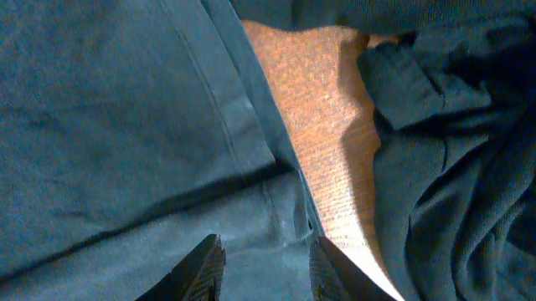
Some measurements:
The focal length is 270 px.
Query: What's the range from the camera to the dark cloth located at 149,162? Use a full sentence.
Result: The estimated depth of the dark cloth located at 149,162 from the camera is 18.4 cm.
Query: Gripper needs to go left or right to reach the dark cloth located at 149,162? Use a full sentence.
Result: Aligning the TCP with the dark cloth located at 149,162 requires a shift to the left.
